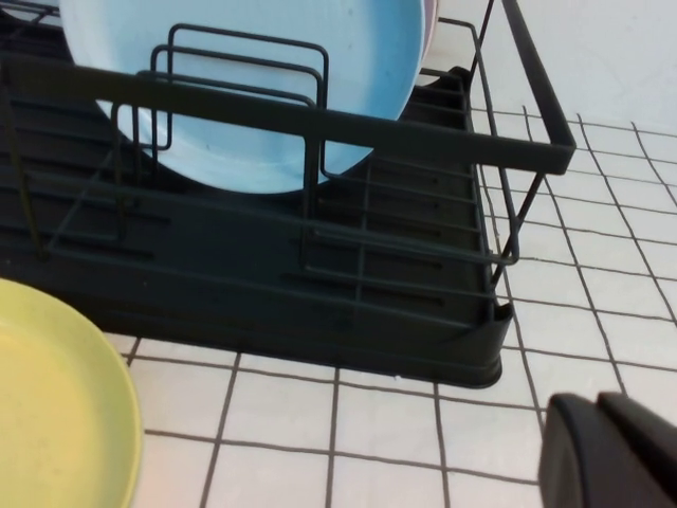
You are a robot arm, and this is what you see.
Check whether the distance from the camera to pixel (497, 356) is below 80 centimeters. yes
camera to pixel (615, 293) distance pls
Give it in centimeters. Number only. 41.3
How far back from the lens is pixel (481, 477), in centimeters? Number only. 30.2
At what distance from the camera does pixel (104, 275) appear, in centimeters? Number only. 33.8
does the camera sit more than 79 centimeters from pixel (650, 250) no
